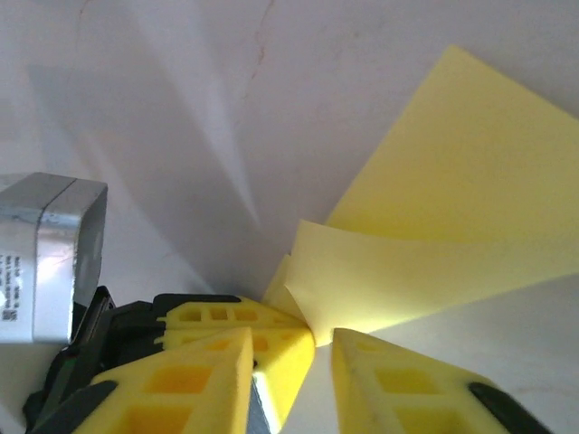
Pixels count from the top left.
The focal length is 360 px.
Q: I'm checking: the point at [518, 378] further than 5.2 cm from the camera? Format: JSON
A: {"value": true}
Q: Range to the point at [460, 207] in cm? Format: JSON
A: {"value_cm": 11.4}
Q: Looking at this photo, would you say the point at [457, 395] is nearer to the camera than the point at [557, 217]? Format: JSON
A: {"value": true}
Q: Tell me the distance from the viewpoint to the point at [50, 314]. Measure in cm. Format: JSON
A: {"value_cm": 9.8}
